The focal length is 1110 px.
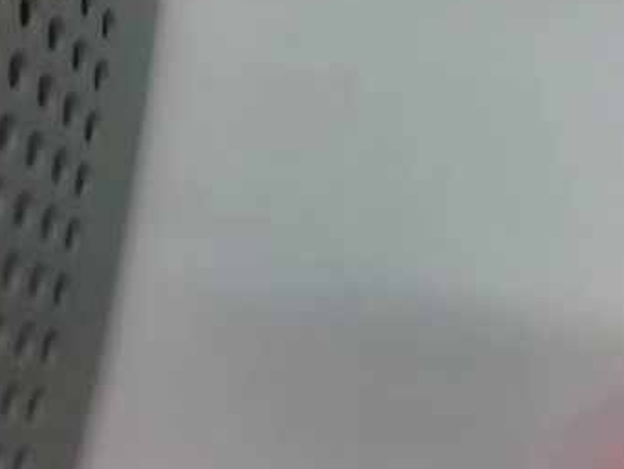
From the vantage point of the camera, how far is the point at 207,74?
24.3 cm

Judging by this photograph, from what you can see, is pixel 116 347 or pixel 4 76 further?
pixel 116 347

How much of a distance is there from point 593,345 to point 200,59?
0.337 feet

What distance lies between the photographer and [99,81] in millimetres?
208

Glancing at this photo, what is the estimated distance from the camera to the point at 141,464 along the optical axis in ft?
0.76

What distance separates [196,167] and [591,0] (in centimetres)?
9.0

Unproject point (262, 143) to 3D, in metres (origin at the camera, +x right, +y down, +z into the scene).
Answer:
(-0.011, -0.019, 0.238)

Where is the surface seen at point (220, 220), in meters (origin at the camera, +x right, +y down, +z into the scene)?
(-0.019, -0.003, 0.237)

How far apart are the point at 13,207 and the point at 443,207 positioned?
3.55 inches

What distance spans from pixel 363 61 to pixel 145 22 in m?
0.05

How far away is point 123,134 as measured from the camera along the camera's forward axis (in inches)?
8.64

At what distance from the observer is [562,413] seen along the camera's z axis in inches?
8.59

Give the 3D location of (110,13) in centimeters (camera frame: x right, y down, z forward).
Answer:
(-3.8, -4.2, 20.9)

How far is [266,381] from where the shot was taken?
0.752 feet

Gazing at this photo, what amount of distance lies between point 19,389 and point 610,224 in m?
0.12

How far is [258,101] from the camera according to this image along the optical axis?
24.0 cm

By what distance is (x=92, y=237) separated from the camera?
209mm

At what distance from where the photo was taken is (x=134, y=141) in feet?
0.74

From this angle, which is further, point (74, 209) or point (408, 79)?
point (408, 79)

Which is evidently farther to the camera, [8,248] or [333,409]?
[333,409]

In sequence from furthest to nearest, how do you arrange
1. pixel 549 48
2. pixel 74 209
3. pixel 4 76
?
pixel 549 48 > pixel 74 209 > pixel 4 76

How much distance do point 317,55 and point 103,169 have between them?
0.184 feet

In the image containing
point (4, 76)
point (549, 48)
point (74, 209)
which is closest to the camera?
point (4, 76)
